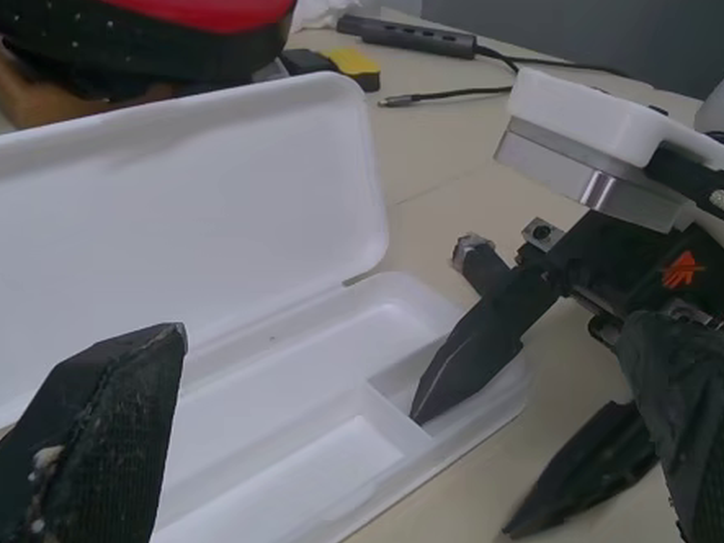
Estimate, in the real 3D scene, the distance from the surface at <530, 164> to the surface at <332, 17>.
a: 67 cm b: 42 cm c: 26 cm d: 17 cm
a
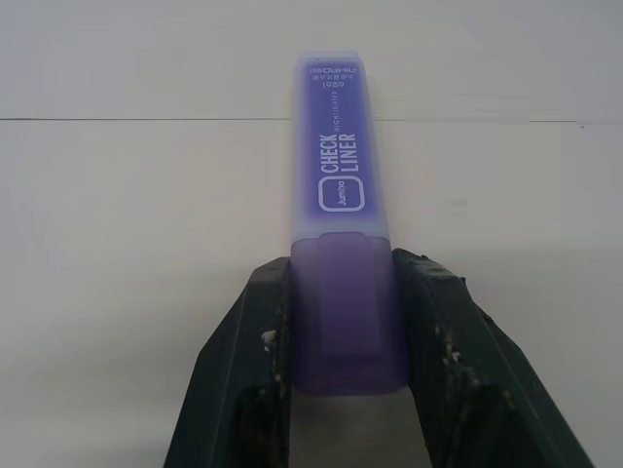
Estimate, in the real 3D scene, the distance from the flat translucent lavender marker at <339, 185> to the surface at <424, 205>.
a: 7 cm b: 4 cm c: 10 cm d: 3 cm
b
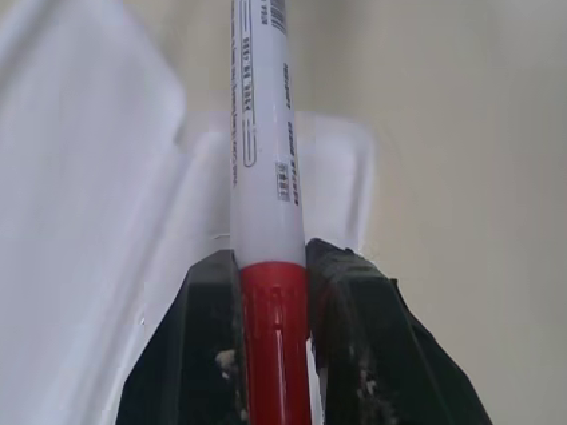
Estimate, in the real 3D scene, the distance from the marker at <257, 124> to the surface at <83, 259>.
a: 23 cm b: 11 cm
b
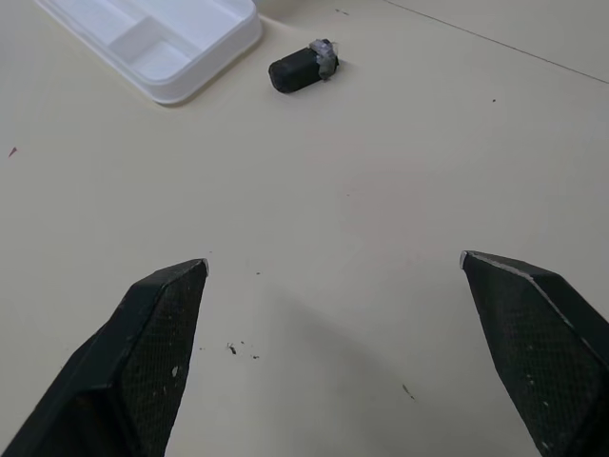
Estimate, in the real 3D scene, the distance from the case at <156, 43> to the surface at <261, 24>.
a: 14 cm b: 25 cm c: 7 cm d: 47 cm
c
